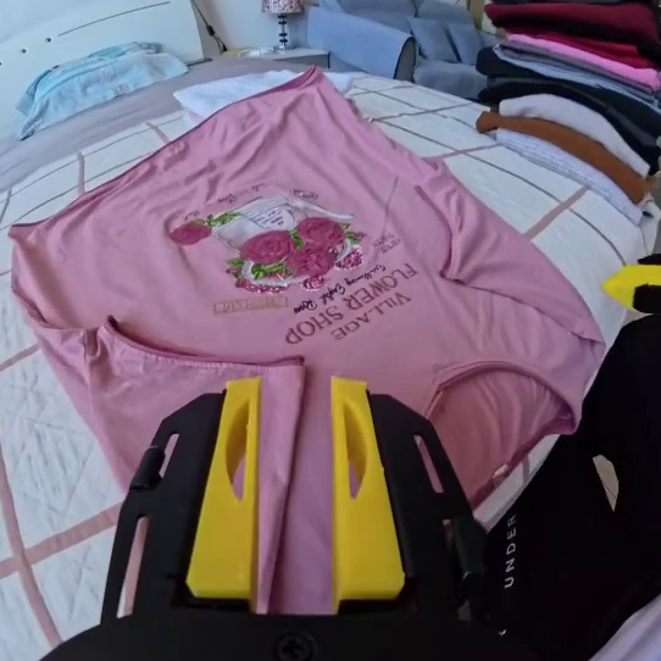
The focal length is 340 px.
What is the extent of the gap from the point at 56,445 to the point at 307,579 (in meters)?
0.20

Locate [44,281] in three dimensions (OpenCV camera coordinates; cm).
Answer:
(-32.5, -7.1, 30.7)

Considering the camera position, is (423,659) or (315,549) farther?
(315,549)

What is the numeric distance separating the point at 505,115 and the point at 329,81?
343 mm

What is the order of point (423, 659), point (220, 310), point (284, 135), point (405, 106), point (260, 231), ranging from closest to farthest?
1. point (423, 659)
2. point (220, 310)
3. point (260, 231)
4. point (284, 135)
5. point (405, 106)

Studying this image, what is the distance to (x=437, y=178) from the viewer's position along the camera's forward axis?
1.352 feet

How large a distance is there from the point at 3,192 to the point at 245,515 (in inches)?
38.63

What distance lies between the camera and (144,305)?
27.9 cm

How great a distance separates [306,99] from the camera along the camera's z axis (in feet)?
1.73

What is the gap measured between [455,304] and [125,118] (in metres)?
1.05

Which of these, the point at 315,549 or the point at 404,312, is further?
the point at 404,312

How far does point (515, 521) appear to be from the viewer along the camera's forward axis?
0.32 metres

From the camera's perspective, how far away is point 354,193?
41.1 centimetres

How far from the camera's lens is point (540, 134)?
21.33 inches

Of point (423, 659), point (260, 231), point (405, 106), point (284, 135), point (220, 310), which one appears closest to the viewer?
point (423, 659)

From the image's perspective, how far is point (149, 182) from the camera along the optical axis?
1.500 ft

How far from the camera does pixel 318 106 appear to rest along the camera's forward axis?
1.725ft

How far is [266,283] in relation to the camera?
297mm

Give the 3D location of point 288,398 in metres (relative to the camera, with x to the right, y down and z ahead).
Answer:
(-0.028, 0.045, 0.227)

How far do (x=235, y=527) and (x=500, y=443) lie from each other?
0.771 feet

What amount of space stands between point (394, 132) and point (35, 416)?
683 mm

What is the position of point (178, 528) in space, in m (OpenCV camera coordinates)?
(-0.033, 0.043, 0.061)

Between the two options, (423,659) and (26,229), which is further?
(26,229)
